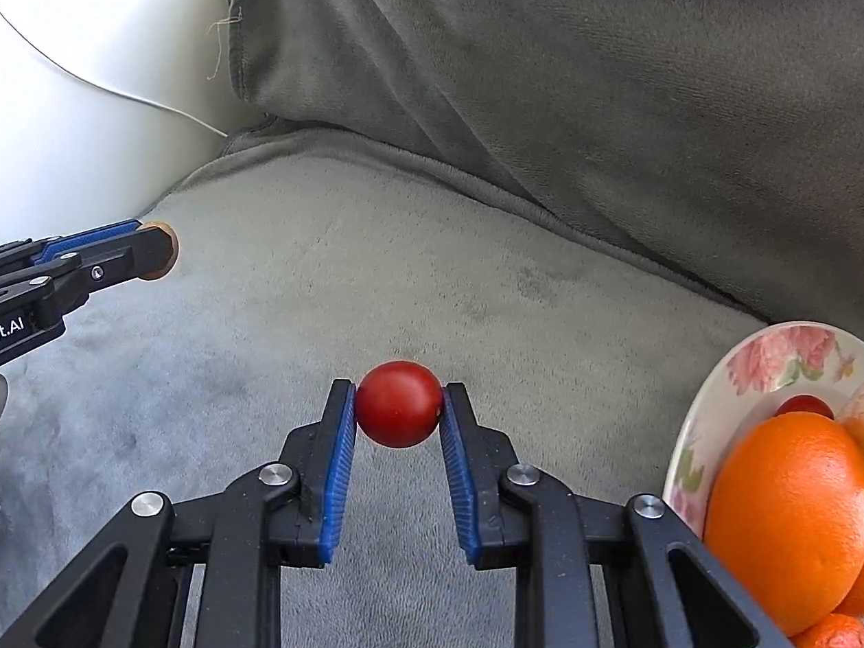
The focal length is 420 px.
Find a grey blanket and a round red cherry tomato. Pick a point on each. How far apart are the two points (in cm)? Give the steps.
Grey blanket: at (712, 87), depth ≈ 11.1 cm
Round red cherry tomato: at (399, 397), depth ≈ 10.7 cm
Gap across the image ≈ 15.6 cm
Depth gap = 11.1 - 10.7 = 0.4 cm
Distance = sqrt(gap across the image^2 + depth gap^2) = sqrt(15.6^2 + 0.4^2) = 15.6 cm
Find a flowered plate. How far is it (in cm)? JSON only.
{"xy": [735, 410], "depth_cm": 11.6}
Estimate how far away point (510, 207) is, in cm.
24.5
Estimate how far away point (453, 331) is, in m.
0.190
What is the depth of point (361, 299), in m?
0.212
